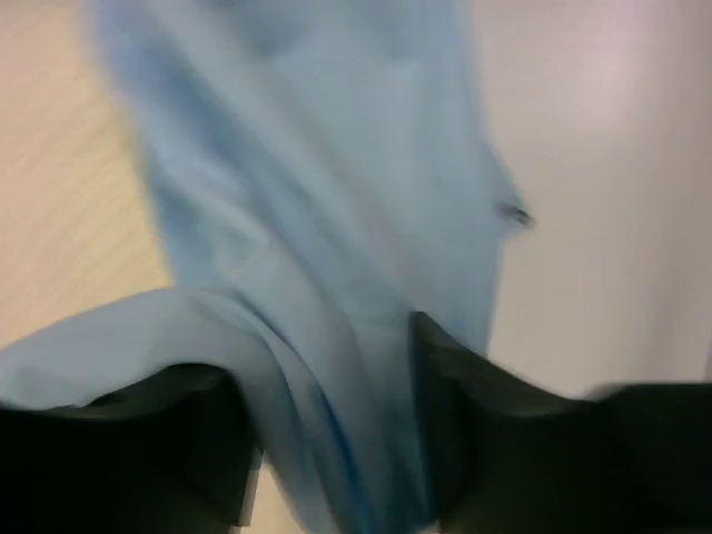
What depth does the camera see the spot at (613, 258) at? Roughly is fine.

Around 0.32 m

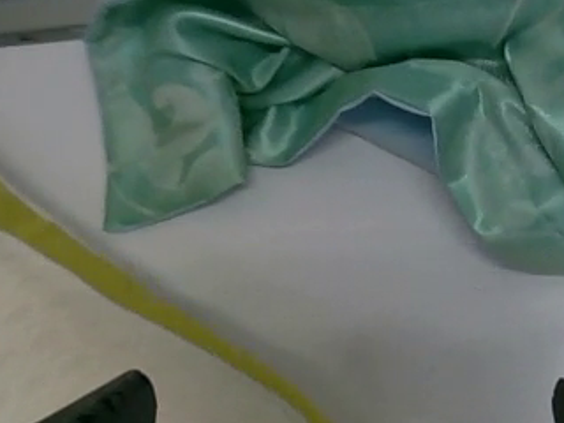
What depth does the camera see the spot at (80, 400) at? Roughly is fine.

Around 0.12 m

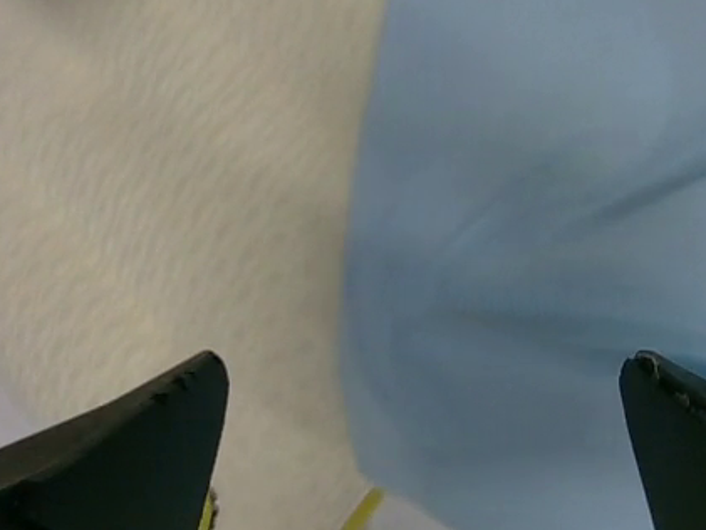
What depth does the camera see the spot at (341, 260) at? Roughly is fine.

Around 0.29 m

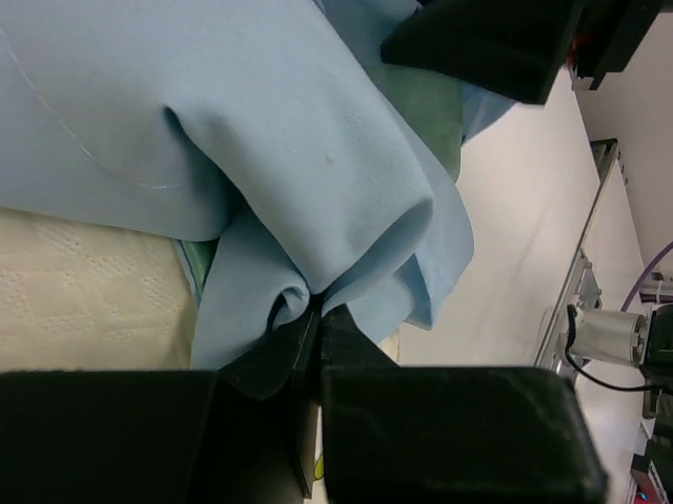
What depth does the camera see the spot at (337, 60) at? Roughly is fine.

Around 0.13 m

